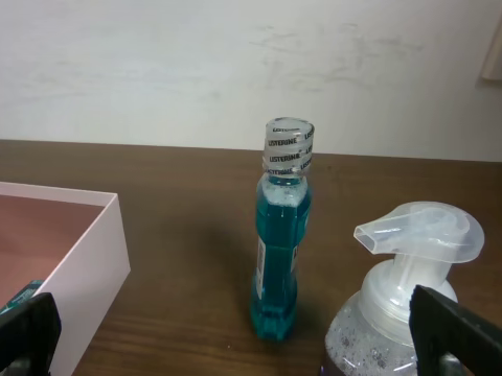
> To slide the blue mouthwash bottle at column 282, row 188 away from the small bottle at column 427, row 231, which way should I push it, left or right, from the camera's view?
Left.
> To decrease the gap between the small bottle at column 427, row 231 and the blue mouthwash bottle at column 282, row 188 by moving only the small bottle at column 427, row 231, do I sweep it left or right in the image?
Left.
